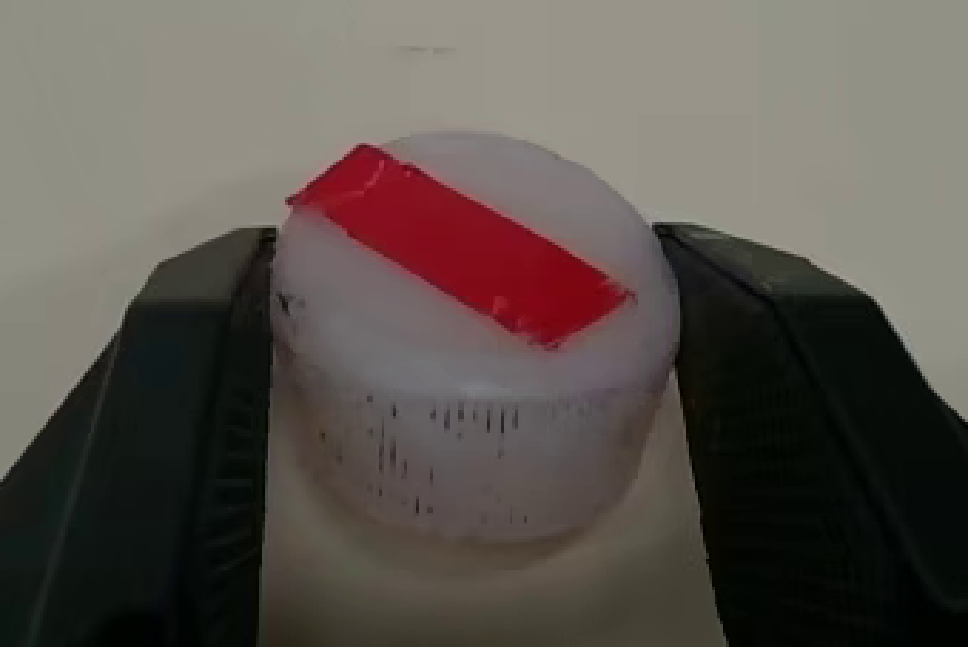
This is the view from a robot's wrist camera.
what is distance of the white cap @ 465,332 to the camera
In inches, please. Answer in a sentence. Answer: Looking through the camera, the white cap @ 465,332 is about 3.4 in away.
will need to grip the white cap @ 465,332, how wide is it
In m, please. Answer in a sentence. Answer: The white cap @ 465,332 is approximately 0.031 m in width.
